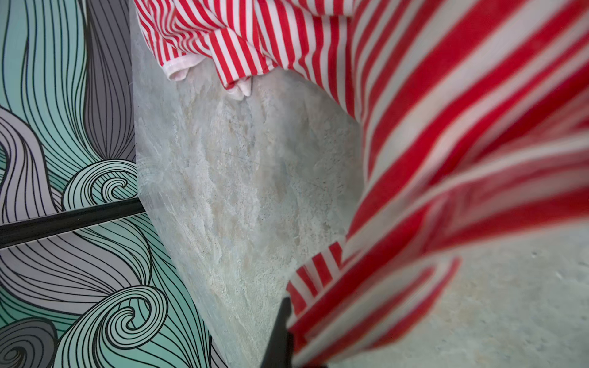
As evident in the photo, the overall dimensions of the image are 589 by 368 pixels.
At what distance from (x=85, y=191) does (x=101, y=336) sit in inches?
11.61

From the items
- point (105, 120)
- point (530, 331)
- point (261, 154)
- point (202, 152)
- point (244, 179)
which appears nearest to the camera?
point (530, 331)

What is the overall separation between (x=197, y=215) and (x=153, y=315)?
25.0cm

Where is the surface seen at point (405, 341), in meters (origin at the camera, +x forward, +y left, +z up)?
(0.130, -0.072, -0.090)

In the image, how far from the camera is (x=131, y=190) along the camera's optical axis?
0.54 m

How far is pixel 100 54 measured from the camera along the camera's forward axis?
1.176 ft

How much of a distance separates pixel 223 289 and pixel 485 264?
28.9cm

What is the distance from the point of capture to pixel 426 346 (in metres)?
0.12

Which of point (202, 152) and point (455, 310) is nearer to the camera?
point (455, 310)

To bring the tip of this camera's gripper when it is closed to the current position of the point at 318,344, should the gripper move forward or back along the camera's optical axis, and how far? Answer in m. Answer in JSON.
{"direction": "back", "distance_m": 0.027}

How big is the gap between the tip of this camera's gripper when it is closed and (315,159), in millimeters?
91

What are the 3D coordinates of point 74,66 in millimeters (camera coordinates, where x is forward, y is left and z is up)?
(347, 364, 192)

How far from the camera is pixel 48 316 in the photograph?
1.137ft

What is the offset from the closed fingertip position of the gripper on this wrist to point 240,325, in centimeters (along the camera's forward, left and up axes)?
(18.3, 6.6, -12.1)

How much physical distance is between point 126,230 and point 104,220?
0.05m

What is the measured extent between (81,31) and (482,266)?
55.6 centimetres

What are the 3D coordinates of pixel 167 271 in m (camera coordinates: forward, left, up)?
(0.470, 0.280, -0.177)

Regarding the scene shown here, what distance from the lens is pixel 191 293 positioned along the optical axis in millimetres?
389

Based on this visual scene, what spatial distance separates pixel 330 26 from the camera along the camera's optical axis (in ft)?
0.38

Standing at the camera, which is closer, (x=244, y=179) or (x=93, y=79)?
(x=244, y=179)

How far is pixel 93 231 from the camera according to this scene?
47.7 cm

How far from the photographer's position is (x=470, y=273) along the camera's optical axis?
0.10m

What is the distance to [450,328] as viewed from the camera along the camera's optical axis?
11.2cm

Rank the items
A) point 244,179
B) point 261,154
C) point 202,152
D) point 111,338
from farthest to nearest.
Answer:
point 111,338, point 202,152, point 244,179, point 261,154

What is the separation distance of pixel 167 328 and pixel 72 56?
0.47m

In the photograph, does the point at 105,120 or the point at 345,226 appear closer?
the point at 345,226

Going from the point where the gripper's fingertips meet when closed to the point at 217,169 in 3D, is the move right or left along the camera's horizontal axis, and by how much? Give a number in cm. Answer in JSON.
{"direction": "left", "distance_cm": 8.6}
